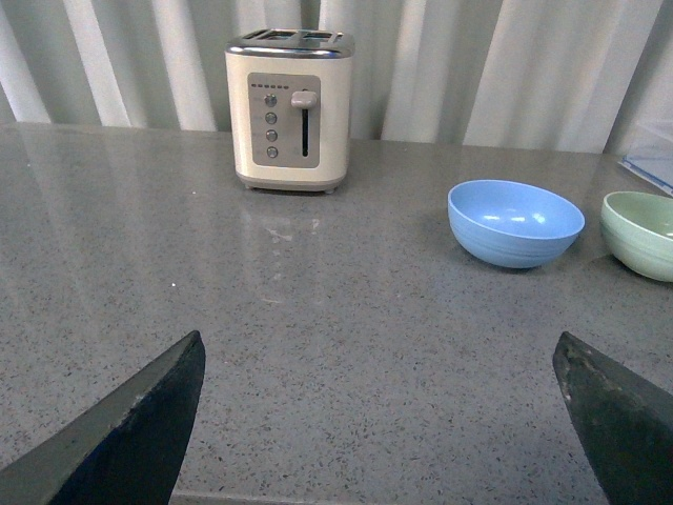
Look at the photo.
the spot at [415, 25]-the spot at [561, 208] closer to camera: the spot at [561, 208]
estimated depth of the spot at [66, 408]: 26.8cm
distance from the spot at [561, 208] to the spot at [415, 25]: 41.3cm
